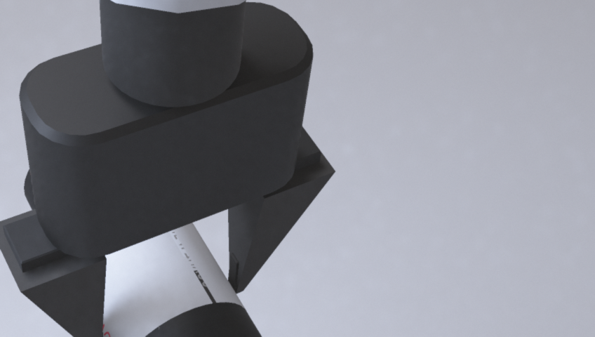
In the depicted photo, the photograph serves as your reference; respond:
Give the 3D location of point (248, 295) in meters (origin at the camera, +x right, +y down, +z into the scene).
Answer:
(-0.041, 0.105, 0.870)

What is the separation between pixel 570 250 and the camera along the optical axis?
0.929 metres

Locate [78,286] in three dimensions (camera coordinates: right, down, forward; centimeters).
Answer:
(-7.5, 4.1, 35.8)

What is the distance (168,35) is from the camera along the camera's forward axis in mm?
283

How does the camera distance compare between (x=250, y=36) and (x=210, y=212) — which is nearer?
(x=250, y=36)

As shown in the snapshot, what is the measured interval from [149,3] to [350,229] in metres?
0.707

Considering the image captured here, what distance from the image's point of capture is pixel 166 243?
42.1 centimetres

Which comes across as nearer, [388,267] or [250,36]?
[250,36]

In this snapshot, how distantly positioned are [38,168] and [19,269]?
0.151ft

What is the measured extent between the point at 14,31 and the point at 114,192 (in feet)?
3.473

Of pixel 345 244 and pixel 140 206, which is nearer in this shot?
pixel 140 206

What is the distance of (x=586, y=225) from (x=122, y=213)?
2.333ft

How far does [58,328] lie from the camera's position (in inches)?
32.71

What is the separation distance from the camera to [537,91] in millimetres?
1194

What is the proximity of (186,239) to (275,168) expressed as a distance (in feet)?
0.285

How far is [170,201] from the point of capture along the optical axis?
1.111ft

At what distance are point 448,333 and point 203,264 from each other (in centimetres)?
44.7

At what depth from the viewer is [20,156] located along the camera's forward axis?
105.8 cm

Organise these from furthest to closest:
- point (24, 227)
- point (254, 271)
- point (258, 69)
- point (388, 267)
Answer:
point (388, 267) > point (254, 271) > point (24, 227) > point (258, 69)

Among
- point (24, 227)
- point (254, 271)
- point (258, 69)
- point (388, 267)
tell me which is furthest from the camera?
point (388, 267)

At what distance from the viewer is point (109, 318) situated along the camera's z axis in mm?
411

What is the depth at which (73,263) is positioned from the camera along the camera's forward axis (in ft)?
1.144

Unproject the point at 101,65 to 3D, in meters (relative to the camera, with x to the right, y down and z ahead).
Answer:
(-0.059, -0.031, 0.317)
